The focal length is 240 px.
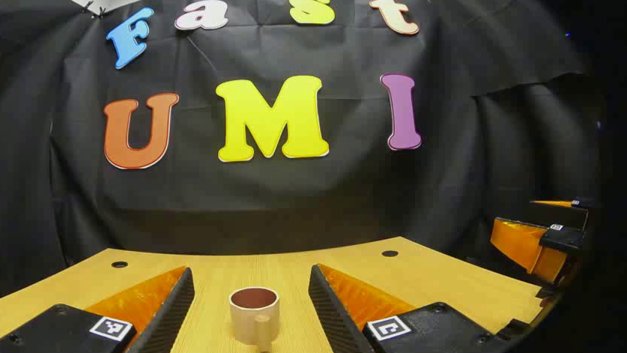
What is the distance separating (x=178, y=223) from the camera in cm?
72.1

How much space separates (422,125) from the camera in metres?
0.907

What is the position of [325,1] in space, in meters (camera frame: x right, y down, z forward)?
(0.130, -0.977, 0.895)

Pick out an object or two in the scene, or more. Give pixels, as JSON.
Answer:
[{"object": "pale wooden desk", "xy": [454, 286]}]

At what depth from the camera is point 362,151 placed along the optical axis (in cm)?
86.3

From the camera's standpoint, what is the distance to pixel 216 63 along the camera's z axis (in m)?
0.760

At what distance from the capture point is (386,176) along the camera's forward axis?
0.905 meters

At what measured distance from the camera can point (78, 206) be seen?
0.592 metres

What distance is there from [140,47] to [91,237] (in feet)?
3.088

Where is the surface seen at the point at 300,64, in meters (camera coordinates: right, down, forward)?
(-0.031, -0.490, 0.841)

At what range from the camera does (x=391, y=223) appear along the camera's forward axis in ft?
2.998

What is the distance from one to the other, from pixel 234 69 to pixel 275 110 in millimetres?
244

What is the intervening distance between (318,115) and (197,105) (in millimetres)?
443

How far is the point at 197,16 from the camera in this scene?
744 millimetres

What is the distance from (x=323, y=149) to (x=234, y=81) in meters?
0.430
